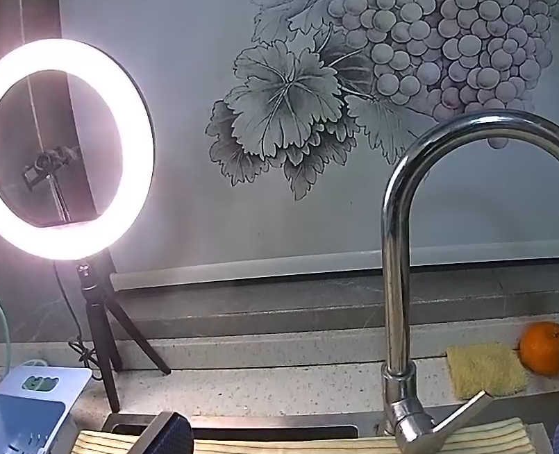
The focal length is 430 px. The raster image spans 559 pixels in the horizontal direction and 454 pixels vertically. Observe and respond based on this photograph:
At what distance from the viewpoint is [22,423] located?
48.9 centimetres

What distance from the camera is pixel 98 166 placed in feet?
1.881

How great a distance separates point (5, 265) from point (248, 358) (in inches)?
17.29

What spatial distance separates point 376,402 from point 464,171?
0.308 meters

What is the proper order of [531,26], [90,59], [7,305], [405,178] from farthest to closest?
[7,305], [531,26], [90,59], [405,178]

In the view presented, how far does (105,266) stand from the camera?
2.071 ft

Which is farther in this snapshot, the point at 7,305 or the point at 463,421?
the point at 7,305

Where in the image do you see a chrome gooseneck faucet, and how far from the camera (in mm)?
[405,255], 329 mm

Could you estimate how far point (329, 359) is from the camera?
0.552 meters

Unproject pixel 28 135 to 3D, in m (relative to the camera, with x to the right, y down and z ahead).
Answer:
(-0.342, -0.133, 0.499)

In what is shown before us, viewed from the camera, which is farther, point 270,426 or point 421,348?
point 421,348

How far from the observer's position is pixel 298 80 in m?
0.493

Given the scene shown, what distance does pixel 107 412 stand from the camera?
0.538 meters

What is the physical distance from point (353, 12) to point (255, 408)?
493mm

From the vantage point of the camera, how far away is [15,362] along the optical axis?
669 mm

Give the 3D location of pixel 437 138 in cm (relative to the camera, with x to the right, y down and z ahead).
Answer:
(10.8, -6.5, 28.3)

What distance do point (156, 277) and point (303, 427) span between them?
12.23 inches

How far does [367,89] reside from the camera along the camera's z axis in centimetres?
48.3
